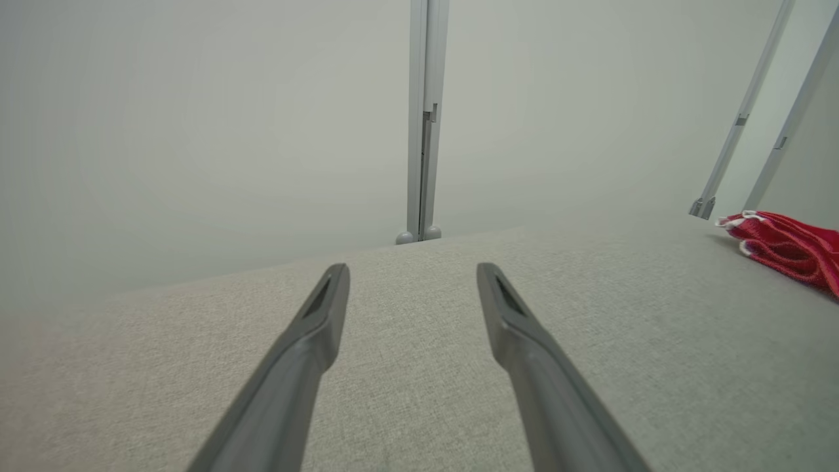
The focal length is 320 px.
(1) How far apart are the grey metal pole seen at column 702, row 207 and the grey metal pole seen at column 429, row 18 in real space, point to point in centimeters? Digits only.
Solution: 107.7
